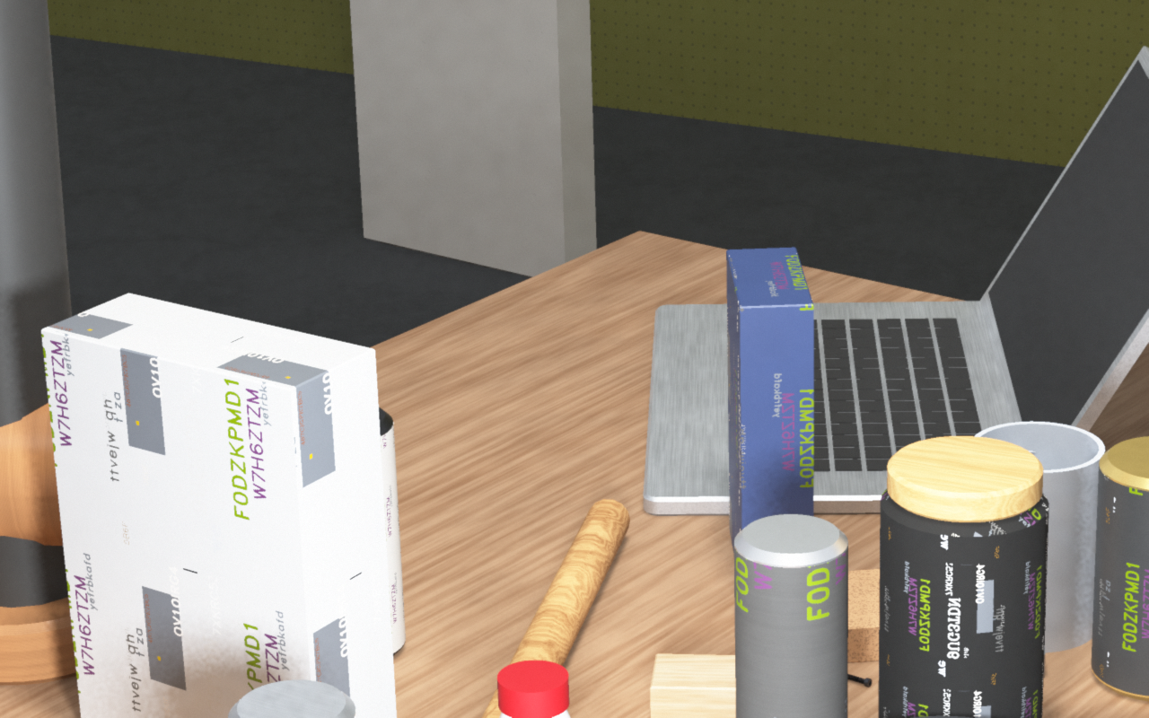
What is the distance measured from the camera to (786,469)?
152.9 cm

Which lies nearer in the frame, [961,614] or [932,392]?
[961,614]

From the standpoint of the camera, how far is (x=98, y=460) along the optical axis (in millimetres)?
1370

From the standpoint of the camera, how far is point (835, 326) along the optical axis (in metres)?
1.928

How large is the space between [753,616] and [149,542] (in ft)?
0.967

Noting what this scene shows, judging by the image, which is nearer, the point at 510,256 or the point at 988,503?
the point at 988,503

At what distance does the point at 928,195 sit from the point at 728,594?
287.8 cm

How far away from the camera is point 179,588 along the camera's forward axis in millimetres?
1365

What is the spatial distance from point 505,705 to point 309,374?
20.2 cm

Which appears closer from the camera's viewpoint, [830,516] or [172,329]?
[172,329]

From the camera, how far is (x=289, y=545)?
131.1 cm

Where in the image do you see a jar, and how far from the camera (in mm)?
(962,581), 1321 mm

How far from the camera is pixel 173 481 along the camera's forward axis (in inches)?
52.88

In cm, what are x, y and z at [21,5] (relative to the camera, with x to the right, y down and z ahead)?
(-27.6, -17.6, 141.5)

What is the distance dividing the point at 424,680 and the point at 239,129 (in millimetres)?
3445

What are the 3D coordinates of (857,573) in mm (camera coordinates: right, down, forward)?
(154, 116, 1541)

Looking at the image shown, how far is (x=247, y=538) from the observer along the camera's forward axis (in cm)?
132.6

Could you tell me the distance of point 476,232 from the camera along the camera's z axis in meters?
4.109
